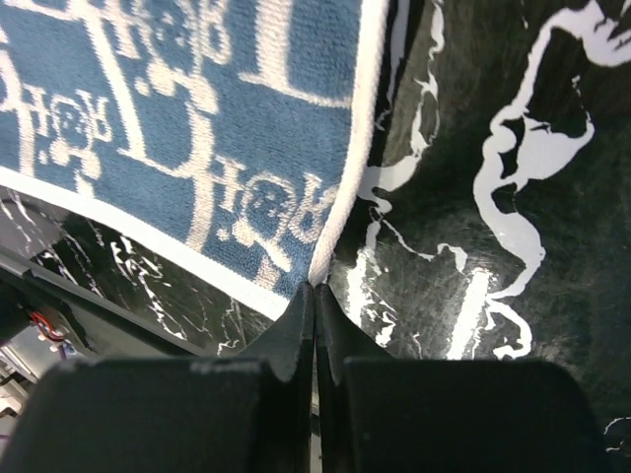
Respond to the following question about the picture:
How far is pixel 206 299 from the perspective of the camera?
0.784 ft

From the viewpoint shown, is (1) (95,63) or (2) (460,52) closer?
(2) (460,52)

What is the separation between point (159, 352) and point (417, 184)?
29.7 cm

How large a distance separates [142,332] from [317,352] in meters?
0.29

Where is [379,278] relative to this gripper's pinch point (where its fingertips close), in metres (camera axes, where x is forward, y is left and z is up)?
(0.007, -0.026, 0.004)

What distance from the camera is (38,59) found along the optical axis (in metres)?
0.17

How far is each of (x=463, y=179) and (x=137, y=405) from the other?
0.11 metres

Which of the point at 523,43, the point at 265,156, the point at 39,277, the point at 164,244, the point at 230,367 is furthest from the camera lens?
the point at 39,277

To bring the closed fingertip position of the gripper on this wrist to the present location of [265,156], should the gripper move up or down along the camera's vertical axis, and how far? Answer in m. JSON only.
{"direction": "up", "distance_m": 0.051}

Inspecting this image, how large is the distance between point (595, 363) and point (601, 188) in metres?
0.07

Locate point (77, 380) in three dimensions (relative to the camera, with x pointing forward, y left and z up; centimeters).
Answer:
(3.3, 2.1, -1.2)

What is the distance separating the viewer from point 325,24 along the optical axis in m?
0.11

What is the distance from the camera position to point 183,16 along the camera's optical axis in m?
0.13

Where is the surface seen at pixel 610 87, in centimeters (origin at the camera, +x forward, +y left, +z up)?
(8.6, -6.6, 3.5)

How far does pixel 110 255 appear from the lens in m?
0.27

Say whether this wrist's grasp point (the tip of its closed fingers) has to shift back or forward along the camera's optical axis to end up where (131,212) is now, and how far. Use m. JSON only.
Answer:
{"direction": "forward", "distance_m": 0.041}

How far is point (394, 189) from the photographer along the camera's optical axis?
0.422ft

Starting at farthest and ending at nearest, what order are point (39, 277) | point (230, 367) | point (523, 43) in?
point (39, 277) → point (523, 43) → point (230, 367)

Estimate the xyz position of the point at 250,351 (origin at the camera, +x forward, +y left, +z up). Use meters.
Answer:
(0.082, 0.015, -0.024)

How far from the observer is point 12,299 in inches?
16.41

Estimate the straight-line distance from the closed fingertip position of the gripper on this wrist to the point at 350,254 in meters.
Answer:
0.02

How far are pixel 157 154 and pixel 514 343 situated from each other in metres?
0.16

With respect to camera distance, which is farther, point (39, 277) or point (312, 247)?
point (39, 277)

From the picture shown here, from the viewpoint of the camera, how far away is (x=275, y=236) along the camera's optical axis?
0.518 ft

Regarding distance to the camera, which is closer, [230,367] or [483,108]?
[230,367]

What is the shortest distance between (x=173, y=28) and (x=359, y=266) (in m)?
0.11

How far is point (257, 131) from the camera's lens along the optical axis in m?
0.14
